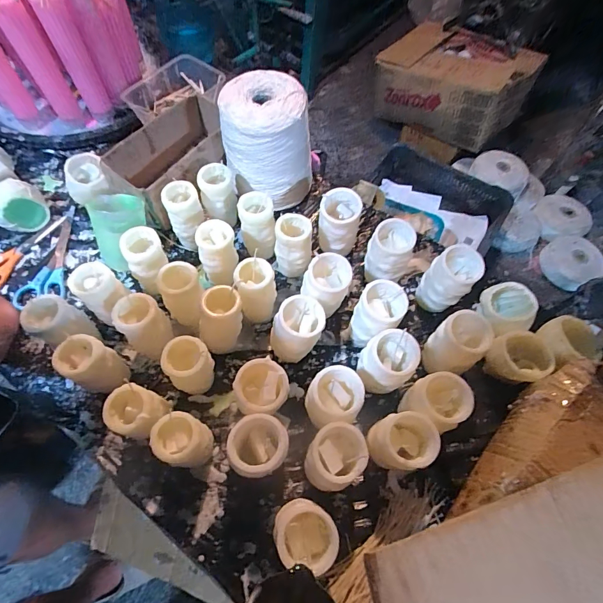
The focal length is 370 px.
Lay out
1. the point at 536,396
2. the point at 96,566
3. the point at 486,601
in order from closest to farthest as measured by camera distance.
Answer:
the point at 486,601
the point at 536,396
the point at 96,566

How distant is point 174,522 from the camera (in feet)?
1.486

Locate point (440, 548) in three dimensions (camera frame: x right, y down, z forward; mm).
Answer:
(63, 112, 167)

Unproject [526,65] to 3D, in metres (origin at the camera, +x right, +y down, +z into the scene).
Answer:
(0.801, -0.842, 1.317)

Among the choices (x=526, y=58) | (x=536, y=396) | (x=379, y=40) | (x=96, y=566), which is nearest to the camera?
(x=536, y=396)

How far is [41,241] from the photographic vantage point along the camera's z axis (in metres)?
0.607

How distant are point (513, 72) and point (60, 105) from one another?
1.448m

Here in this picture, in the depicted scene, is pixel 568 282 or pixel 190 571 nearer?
pixel 190 571

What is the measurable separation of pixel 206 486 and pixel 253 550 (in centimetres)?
9.4

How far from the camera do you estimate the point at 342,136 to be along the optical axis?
5.752ft

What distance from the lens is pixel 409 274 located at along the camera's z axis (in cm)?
61.7

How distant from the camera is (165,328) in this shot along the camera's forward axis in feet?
1.583

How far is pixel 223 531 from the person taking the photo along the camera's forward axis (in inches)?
17.81

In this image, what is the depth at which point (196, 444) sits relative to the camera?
39.8cm

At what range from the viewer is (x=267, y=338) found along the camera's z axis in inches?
22.17

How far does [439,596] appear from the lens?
160mm

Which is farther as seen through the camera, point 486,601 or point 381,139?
point 381,139

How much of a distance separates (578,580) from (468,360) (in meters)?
0.323

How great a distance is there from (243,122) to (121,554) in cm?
67.2

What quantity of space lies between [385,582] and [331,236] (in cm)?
44.6

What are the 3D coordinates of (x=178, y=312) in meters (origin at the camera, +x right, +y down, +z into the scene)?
(-0.171, 0.016, 0.514)

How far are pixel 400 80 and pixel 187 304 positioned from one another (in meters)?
1.406

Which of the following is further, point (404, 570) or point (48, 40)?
point (48, 40)
